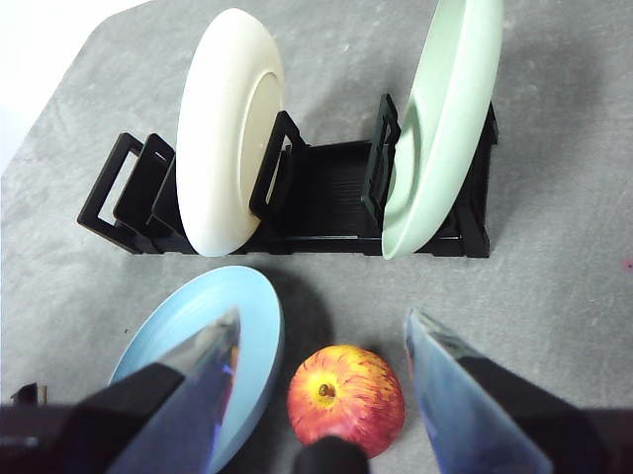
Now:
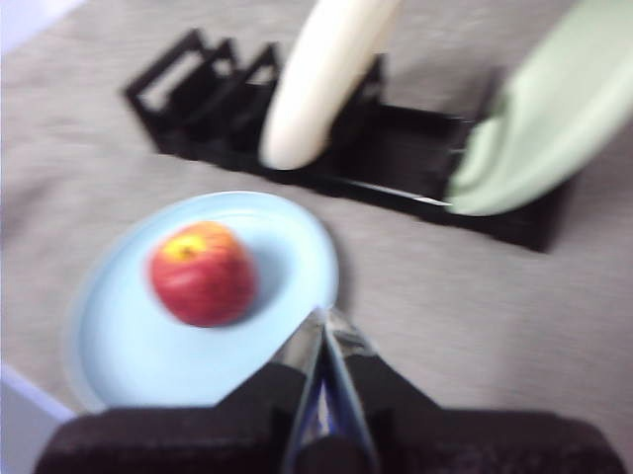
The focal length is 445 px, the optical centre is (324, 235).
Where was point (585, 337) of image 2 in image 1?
[535, 336]
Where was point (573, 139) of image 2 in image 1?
[427, 198]
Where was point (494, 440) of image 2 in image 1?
on the gripper
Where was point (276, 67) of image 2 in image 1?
hidden
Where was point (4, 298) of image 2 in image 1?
hidden
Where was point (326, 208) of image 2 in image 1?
[286, 267]
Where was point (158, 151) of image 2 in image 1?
[133, 253]
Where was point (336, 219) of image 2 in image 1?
[296, 276]
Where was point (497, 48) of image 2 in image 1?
[404, 45]
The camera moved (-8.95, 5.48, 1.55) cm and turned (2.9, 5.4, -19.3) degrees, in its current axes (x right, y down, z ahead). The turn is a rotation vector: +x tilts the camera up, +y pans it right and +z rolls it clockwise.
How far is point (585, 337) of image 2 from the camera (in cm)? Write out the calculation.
In image 1: (535, 336)
Lens distortion: small
Without the rotation = (535, 336) rotated by (-2.9, -5.4, 19.3) degrees = (442, 412)
Shift in x = 442 − 585 = -143 px
Pixels from centre = 442 − 324 = 118 px
Depth = (focal length × move right − pixels from centre × move ahead) / shift = (445 × (-8.95) − 118 × 1.55) / (-143) = (-3982.75 − 182.9) / (-143) = -4165.65 / (-143) = 29.1 cm
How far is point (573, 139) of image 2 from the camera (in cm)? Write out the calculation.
In image 1: (427, 198)
Lens distortion: small
Without the rotation = (427, 198) rotated by (-2.9, -5.4, 19.3) degrees = (387, 249)
Shift in x = 387 − 573 = -186 px
Pixels from centre = 387 − 324 = 63 px
Depth = (focal length × move right − pixels from centre × move ahead) / shift = (445 × (-8.95) − 63 × 1.55) / (-186) = (-3982.75 − 97.65) / (-186) = -4080.4 / (-186) = 21.9 cm
